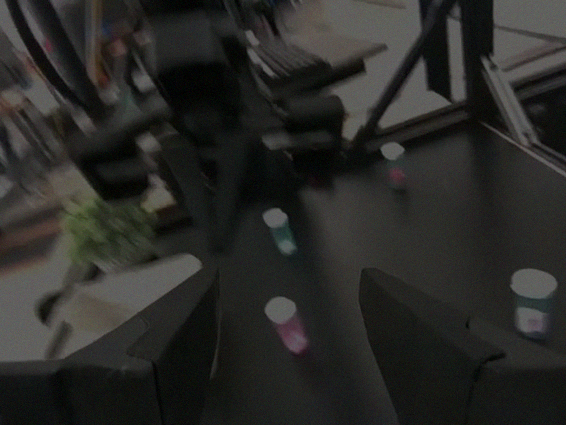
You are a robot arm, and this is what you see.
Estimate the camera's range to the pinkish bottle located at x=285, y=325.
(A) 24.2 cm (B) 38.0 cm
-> (B)
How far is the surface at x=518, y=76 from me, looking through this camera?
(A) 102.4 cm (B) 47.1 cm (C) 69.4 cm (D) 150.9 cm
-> (C)
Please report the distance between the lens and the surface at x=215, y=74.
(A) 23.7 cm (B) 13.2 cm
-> (A)
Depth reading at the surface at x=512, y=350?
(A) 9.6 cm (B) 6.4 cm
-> (B)
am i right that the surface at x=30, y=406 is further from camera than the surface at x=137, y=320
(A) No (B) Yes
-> (A)
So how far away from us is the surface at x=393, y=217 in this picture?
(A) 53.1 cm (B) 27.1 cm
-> (A)
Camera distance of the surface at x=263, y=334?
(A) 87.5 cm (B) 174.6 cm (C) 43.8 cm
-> (C)
